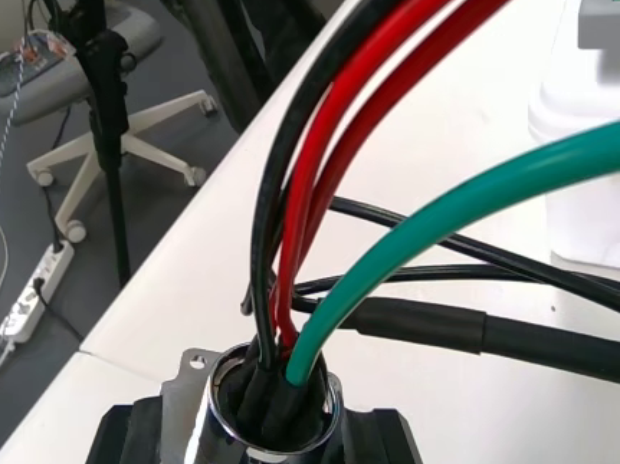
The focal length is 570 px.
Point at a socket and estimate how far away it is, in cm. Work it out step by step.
Location: (26, 312)
Edges: (9, 340), (70, 242)
Size in the image = √((70 − 9)² + (340 − 242)²) = 115 px
Physical size ≈ 31.5 cm
Distance = focal length × physical size ÷ size in the image = 570 × 31.5 ÷ 115 = 156.1 cm
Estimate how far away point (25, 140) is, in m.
2.27
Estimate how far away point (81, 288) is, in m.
1.48
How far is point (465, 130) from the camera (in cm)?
41.3
